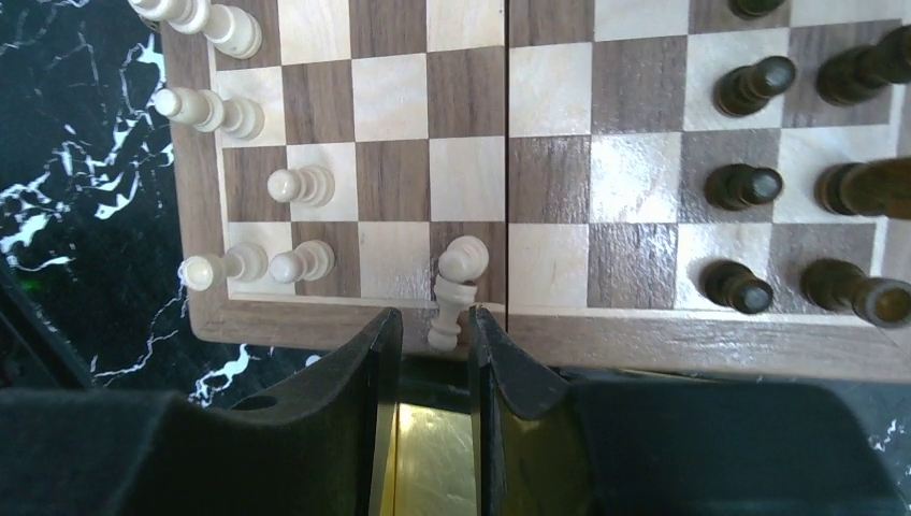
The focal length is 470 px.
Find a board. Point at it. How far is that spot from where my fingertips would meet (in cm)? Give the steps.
Where the fingertips would meet: at (431, 318), depth: about 14.9 cm
Board: at (510, 123), depth: about 16.6 cm
Ahead = object depth - fingertip depth = 16.6 - 14.9 = 1.7 cm
Right of the fingertips: about 2.7 cm
Down from the fingertips: about -6.7 cm
Total distance = sqrt(ahead^2 + right^2 + down^2) = sqrt(1.7^2 + 2.7^2 + (-6.7)^2) = 7.4 cm
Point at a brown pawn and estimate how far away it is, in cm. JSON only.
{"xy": [735, 289], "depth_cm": 13.7}
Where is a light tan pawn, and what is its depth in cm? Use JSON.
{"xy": [305, 263], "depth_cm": 17.2}
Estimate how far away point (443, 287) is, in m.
0.169
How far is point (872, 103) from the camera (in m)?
0.143
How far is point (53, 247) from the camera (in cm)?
25.1
